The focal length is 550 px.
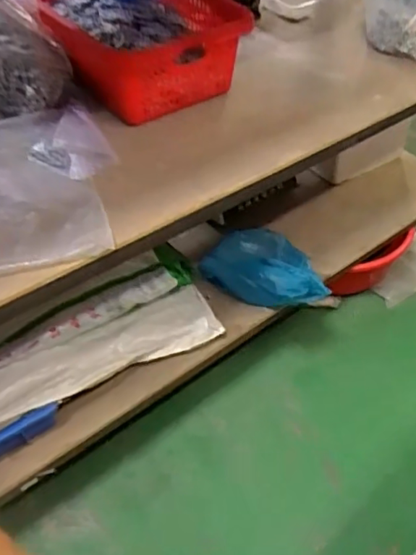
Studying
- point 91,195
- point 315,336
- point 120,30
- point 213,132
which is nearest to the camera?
point 91,195

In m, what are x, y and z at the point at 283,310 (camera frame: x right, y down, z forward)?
(0.176, 0.080, 1.222)

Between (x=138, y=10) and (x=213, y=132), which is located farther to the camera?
(x=138, y=10)

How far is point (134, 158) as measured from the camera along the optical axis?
1.00m

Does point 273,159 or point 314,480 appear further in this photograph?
point 314,480

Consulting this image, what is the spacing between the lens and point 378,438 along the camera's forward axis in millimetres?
1160

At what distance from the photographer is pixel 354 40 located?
1.29 meters

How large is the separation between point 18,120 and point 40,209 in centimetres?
22.3

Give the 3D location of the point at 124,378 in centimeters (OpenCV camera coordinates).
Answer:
(-15.8, 20.3, 109.0)

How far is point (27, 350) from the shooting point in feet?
3.34

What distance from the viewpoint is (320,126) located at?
0.99 meters

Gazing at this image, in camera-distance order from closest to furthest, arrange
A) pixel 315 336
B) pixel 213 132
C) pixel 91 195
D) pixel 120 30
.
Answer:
pixel 91 195, pixel 213 132, pixel 120 30, pixel 315 336

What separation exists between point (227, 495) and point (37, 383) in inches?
18.02

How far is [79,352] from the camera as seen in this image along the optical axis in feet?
3.48

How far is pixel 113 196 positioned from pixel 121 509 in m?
0.64

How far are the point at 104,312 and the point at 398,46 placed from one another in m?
0.86

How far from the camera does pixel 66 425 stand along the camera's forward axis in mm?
1034

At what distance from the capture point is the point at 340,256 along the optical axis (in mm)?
1321

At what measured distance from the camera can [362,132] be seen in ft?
3.38

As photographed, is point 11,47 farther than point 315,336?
No

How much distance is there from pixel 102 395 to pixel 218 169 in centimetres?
48.4

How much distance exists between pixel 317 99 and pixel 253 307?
456 millimetres

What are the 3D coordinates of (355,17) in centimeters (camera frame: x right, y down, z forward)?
(37.3, -63.9, 136.9)
